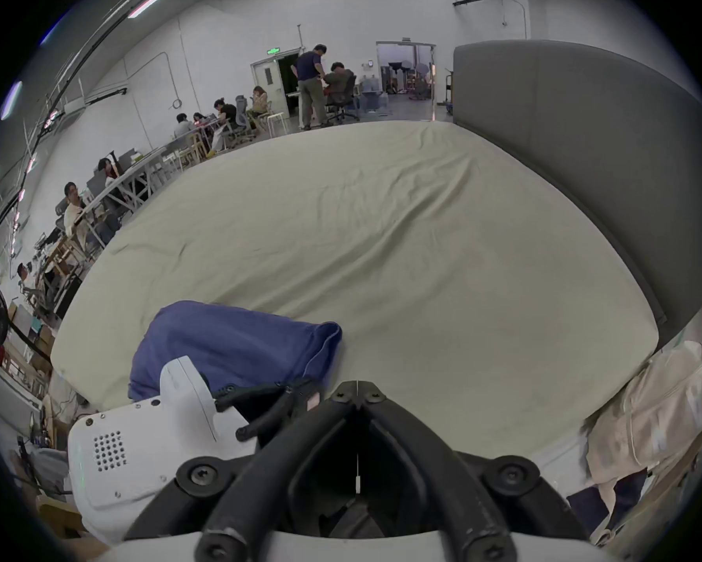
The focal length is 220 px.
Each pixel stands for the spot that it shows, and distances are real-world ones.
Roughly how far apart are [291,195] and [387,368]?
1.533 feet

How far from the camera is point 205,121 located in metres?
3.344

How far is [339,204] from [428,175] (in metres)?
0.259

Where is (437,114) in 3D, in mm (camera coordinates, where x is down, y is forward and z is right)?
(-3892, 3998, 1990)

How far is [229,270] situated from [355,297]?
243mm

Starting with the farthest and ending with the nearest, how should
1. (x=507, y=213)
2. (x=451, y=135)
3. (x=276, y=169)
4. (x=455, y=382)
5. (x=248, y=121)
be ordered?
(x=248, y=121) → (x=451, y=135) → (x=276, y=169) → (x=507, y=213) → (x=455, y=382)

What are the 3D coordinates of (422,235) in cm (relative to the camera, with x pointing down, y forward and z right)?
(-7.8, 36.1, 12.1)

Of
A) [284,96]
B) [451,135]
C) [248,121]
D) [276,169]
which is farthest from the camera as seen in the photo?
[284,96]

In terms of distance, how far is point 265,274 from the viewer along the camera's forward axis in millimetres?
347

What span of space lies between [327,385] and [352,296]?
123 millimetres

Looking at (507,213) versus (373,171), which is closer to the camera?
(507,213)

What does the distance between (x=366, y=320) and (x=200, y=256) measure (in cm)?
39.2

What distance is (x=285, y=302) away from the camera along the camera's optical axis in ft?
0.996

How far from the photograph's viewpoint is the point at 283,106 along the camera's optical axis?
5.098 metres

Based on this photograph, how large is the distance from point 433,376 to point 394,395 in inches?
1.80

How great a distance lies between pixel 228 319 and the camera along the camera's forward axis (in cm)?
26.0

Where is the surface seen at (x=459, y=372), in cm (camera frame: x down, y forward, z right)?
(9.9, 21.0, 11.7)

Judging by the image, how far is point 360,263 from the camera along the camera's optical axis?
0.334 m

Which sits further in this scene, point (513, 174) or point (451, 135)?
point (451, 135)

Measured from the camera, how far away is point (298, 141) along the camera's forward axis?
0.960 meters

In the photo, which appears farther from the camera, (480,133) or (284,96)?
(284,96)

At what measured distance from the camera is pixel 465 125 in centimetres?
90.8

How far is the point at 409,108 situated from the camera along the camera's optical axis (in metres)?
4.547
